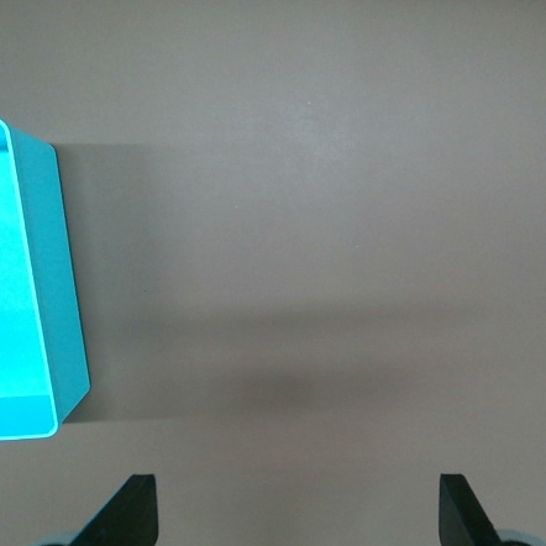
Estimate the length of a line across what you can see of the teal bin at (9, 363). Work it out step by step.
Actual span ~ 32.3 cm
Edges: (10, 127), (10, 439)
Apparent span = 439 - 127 = 312 px
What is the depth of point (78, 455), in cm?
62.1
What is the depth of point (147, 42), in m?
0.524
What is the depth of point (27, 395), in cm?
59.8
